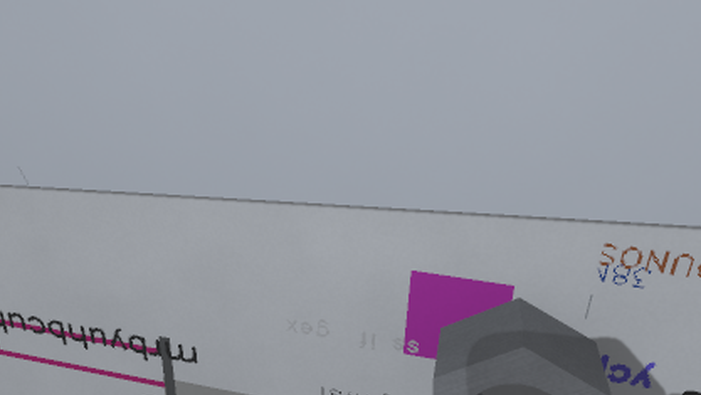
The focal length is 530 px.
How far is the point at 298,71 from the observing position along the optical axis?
3.98 inches

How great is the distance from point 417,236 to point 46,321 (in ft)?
0.340

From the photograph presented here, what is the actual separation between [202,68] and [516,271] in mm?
74

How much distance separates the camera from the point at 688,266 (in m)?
0.098

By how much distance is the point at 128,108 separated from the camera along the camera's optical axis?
0.113 meters

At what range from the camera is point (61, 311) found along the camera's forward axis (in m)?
0.141

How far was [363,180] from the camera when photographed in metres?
0.106

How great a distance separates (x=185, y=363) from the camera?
0.451 feet

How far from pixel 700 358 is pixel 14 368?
174 mm

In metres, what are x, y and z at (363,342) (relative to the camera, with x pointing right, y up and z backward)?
(0.003, -0.033, -0.122)

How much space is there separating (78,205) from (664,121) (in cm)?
12.4

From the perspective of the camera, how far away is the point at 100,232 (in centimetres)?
12.9

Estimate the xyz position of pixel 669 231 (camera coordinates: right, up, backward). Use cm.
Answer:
(5.9, -0.6, -9.6)

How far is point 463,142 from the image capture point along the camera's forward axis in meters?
0.098

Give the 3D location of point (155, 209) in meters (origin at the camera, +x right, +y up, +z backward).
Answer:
(-0.044, -0.003, -0.122)

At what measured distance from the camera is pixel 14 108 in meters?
0.120
